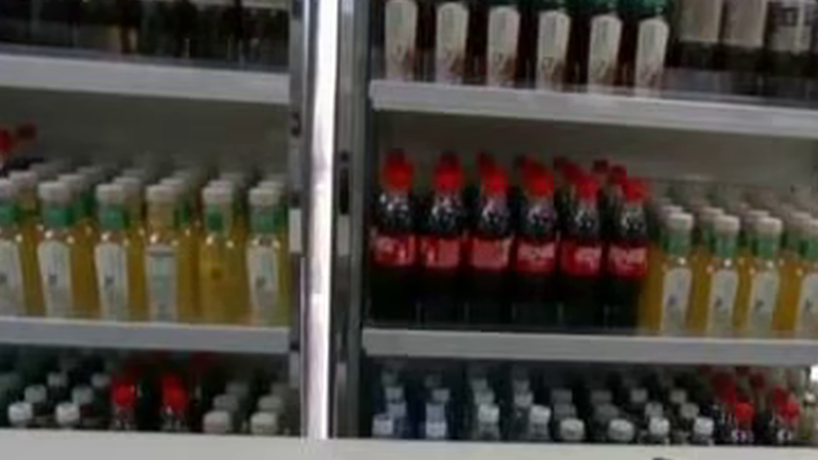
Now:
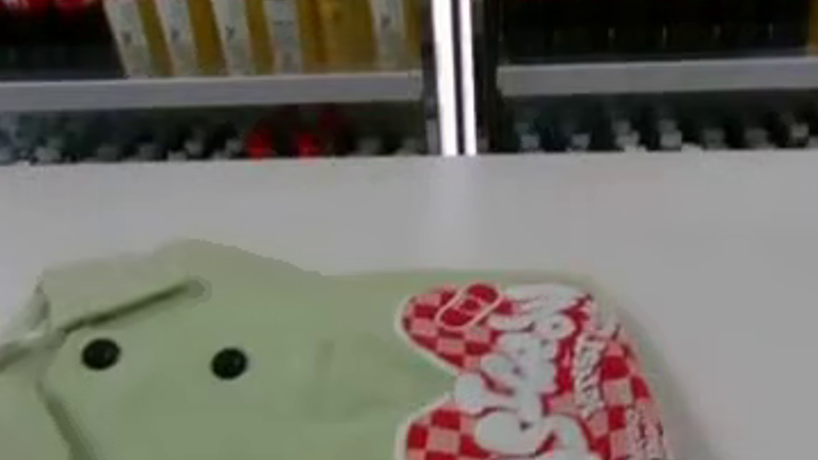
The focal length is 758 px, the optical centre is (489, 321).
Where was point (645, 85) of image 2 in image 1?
[499, 352]
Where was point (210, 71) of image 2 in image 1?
[84, 314]
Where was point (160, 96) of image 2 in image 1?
[27, 333]
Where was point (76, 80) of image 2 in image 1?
out of view
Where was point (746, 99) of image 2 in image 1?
[590, 366]
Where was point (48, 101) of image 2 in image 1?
out of view
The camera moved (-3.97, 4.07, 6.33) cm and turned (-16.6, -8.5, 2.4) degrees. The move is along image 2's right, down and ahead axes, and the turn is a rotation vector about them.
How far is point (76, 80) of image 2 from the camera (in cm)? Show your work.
Same point in image 1: out of view, so can't triangulate
Depth by eye ≈ 106.1 cm
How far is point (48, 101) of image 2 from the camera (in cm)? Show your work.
Same point in image 1: out of view, so can't triangulate
Depth by eye ≈ 107.7 cm
